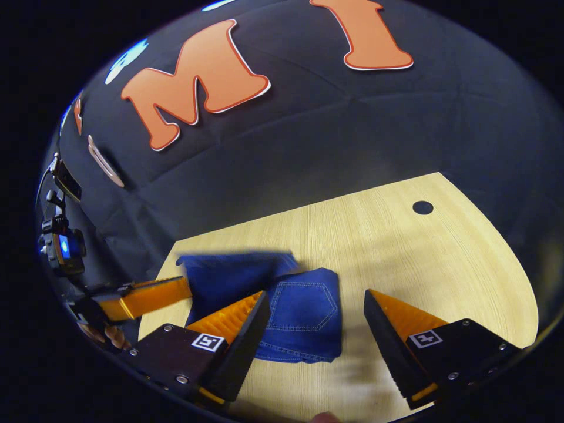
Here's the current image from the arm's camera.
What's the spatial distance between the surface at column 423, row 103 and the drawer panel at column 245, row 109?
I don't see the drawer panel anywhere in the frame.

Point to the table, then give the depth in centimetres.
column 404, row 258, 28.1 cm

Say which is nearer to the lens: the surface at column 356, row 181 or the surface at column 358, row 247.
The surface at column 358, row 247.

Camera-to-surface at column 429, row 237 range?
28.2 cm.

